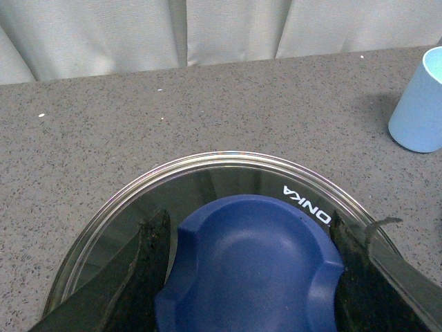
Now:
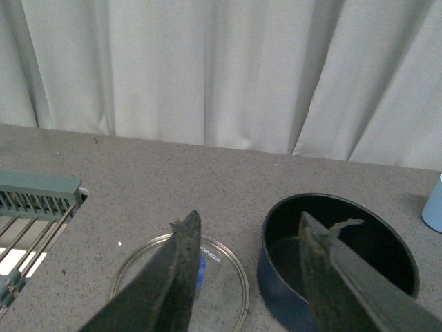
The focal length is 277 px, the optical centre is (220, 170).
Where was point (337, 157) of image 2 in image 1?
[258, 55]
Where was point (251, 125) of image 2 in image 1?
[96, 27]
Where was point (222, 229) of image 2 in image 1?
[54, 252]
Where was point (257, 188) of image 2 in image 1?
[126, 144]
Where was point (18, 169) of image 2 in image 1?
out of view
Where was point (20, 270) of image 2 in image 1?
out of view
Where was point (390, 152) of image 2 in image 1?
[335, 31]
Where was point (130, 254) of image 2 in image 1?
out of view
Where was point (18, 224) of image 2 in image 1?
out of view
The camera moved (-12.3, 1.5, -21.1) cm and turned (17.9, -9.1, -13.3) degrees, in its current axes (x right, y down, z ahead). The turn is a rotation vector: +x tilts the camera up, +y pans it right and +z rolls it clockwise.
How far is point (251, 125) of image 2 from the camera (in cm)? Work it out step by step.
In image 1: (96, 27)
Lens distortion: small
With the camera's turn undone = (96, 27) rotated by (-17.9, 9.1, 13.3) degrees = (177, 112)
Shift in x = 177 - 251 = -74 px
Pixels from centre = 177 - 220 = -43 px
Depth = (focal length * move right - pixels from centre * move ahead) / shift = (277 * (-12.3) - (-43) * (-21.1)) / (-74) = (-3407.1 - 907.3) / (-74) = -4314.4 / (-74) = 58.3 cm
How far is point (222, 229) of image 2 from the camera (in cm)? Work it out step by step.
In image 1: (54, 252)
Lens distortion: small
With the camera's turn undone = (54, 252) rotated by (-17.9, 9.1, 13.3) degrees = (68, 306)
Shift in x = 68 - 222 = -154 px
Pixels from centre = 68 - 220 = -152 px
Depth = (focal length * move right - pixels from centre * move ahead) / shift = (277 * (-12.3) - (-152) * (-21.1)) / (-154) = (-3407.1 - 3207.2) / (-154) = -6614.3 / (-154) = 43.0 cm
